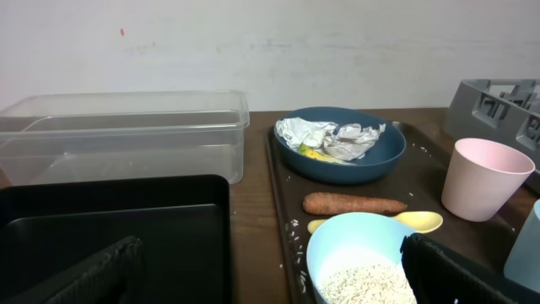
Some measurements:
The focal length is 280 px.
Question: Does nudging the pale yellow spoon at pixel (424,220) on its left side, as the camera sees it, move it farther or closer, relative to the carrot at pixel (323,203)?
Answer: farther

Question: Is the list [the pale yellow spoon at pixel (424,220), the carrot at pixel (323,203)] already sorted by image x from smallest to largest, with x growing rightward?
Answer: no

